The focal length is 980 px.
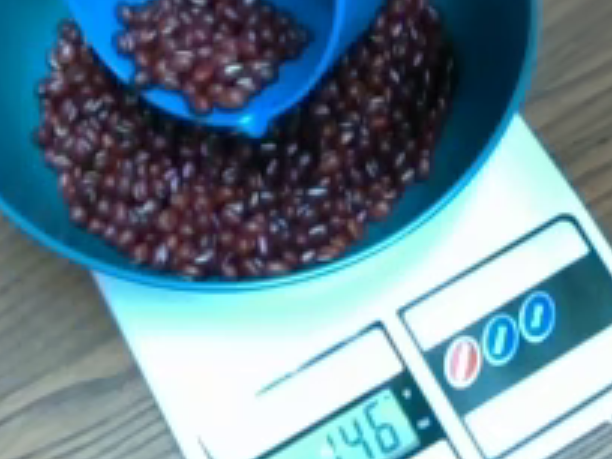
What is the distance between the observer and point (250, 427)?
309mm

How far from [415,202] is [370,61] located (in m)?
0.049

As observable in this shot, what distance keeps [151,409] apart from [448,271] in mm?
108

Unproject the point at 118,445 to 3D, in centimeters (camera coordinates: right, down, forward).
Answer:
(-6.2, 7.0, 32.7)

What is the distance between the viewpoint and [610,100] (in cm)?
35.9

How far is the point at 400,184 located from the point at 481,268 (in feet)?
0.147

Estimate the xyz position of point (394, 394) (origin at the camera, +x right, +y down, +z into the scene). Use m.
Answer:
(0.028, 0.051, 0.312)

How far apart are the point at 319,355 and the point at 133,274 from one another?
0.095 meters

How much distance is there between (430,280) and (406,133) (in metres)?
0.050

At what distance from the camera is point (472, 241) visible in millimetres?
323

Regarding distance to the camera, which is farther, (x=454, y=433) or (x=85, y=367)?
(x=85, y=367)

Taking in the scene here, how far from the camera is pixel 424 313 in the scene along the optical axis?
318 millimetres

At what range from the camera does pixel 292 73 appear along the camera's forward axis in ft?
0.810

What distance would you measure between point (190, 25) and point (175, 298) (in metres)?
0.099

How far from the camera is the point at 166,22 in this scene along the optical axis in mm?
257

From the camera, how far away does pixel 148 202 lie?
290 mm

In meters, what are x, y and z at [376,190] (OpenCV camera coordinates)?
(0.021, -0.012, 0.297)

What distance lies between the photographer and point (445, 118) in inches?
11.99

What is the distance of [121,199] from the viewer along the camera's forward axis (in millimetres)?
291
